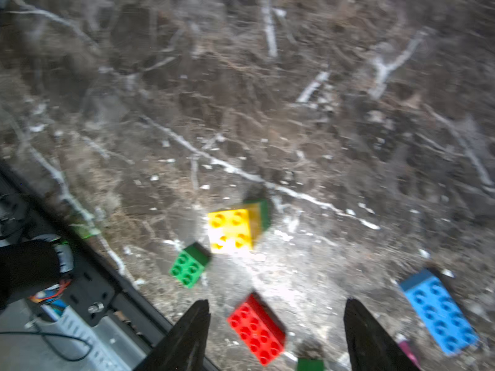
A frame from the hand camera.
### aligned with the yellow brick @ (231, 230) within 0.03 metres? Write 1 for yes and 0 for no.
0

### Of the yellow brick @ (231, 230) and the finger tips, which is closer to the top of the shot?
the yellow brick @ (231, 230)

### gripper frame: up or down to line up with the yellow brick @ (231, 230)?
down

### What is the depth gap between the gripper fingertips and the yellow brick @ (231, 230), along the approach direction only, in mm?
90 millimetres

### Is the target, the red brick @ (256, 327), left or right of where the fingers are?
left

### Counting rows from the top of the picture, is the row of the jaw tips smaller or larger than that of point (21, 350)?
smaller

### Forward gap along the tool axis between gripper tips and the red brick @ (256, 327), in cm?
8.0 centimetres

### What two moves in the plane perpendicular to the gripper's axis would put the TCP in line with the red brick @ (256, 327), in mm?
21 millimetres to the left, then 140 millimetres down

